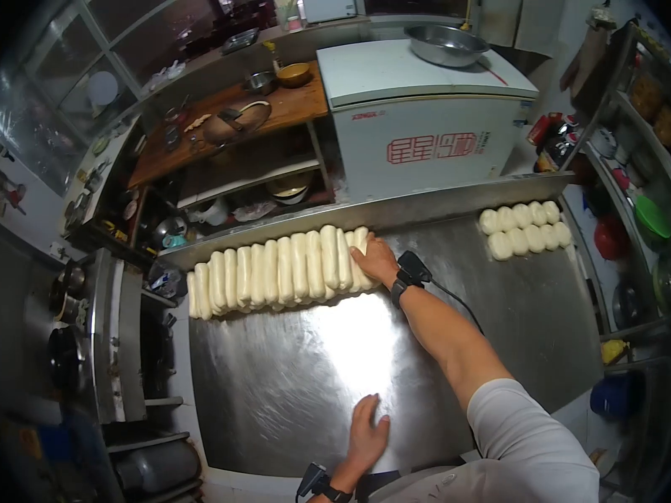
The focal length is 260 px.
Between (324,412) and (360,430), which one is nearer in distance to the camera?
(360,430)

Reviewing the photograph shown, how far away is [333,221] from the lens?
582 millimetres

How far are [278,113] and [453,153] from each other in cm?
96.6

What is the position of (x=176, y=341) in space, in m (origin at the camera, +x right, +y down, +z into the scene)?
(-1.097, 0.608, 1.451)

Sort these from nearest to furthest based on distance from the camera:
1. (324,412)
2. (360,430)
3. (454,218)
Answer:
(360,430) → (324,412) → (454,218)

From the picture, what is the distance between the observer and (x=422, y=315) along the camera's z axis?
394 millimetres

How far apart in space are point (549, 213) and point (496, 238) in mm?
247

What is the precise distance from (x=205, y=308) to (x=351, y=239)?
400 millimetres

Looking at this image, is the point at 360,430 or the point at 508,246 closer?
the point at 360,430

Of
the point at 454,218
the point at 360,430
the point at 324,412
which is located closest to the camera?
the point at 360,430

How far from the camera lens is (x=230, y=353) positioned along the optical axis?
601mm

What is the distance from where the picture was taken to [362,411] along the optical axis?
0.40 meters

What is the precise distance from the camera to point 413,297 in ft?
1.37

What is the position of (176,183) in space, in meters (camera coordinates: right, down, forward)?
(-1.151, -0.500, 1.565)

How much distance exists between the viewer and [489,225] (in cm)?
59.1

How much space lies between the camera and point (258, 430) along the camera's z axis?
0.52 m

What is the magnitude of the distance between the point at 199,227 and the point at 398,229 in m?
1.56

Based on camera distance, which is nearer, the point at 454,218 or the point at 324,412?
the point at 324,412

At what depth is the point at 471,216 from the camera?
662 millimetres

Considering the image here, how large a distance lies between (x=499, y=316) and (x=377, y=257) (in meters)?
0.36

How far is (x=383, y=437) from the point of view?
352 mm

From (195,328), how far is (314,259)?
0.41 m

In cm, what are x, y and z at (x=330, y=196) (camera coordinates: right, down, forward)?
(-3.4, -34.8, 160.0)
